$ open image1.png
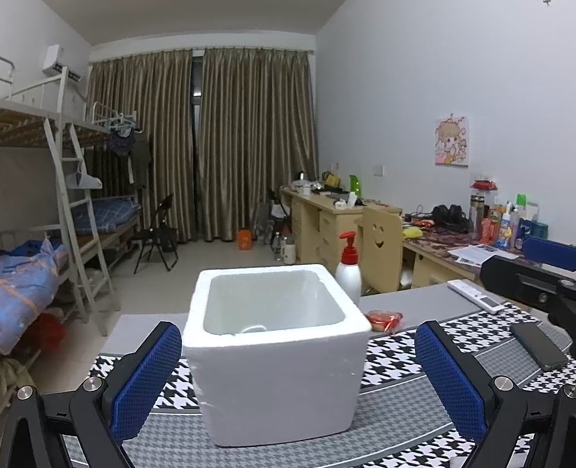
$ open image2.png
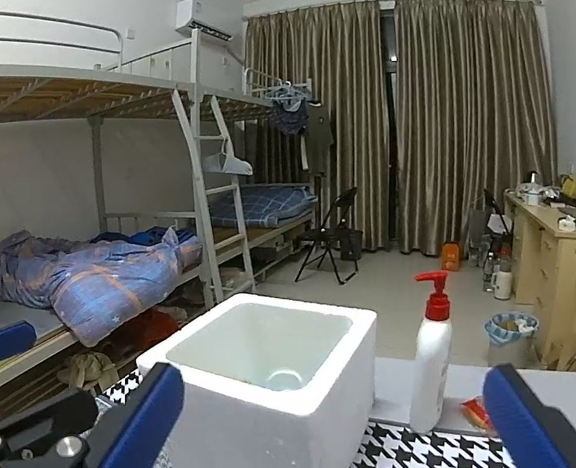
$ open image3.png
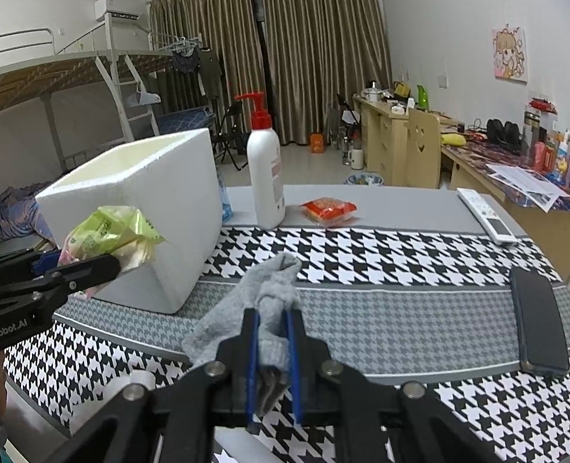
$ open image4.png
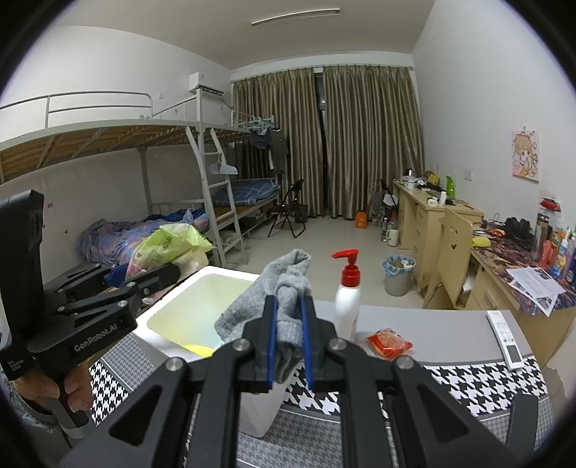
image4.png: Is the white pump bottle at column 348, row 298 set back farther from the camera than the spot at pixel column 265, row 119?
no
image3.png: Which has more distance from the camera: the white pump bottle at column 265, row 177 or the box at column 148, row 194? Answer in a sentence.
The more distant is the white pump bottle.
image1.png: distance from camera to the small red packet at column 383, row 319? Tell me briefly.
1.6 feet.
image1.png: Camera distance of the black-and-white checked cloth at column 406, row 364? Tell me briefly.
1.3 feet or so.
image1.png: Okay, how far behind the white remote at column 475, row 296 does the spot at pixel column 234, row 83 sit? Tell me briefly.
Around 9.4 feet deeper.
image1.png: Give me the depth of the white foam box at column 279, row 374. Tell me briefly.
Roughly 0.8 feet from the viewpoint.
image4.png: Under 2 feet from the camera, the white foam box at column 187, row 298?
yes
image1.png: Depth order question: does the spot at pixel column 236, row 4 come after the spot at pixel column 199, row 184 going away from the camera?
no
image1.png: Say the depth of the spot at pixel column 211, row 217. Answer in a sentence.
I'd say 12.4 feet.
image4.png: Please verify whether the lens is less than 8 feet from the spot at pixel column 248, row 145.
no
